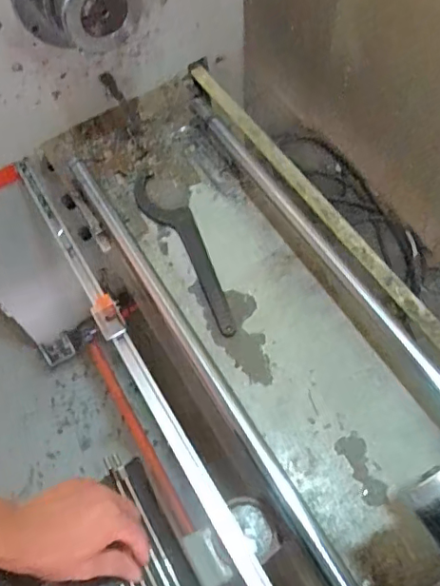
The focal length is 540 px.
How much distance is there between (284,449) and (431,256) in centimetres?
104.6

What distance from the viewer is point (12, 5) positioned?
2.216 ft

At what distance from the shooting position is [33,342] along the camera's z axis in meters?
1.401

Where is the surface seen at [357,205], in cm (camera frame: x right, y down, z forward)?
(40.3, -25.6, 161.4)

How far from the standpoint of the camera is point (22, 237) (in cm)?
103.6

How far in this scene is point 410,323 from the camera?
74.2 cm

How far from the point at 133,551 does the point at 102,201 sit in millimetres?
492

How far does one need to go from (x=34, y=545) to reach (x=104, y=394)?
913mm

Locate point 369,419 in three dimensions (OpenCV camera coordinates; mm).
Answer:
(186, 160, 690)

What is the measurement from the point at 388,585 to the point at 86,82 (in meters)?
0.798

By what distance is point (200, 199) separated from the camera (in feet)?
2.773

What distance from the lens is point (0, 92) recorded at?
796mm

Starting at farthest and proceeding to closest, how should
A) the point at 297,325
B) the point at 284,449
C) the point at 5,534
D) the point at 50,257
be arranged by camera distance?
the point at 50,257, the point at 297,325, the point at 284,449, the point at 5,534

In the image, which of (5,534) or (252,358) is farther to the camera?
(252,358)

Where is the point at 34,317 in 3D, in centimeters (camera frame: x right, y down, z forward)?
(-46.5, 6.1, 131.0)

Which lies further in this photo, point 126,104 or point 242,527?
point 126,104

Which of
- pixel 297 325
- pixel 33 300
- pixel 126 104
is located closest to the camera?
pixel 297 325

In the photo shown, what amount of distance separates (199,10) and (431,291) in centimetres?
100.7

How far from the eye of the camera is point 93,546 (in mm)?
477

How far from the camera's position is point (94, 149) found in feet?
2.967

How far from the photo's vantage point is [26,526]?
45.1 centimetres

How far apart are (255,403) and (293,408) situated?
0.049 metres
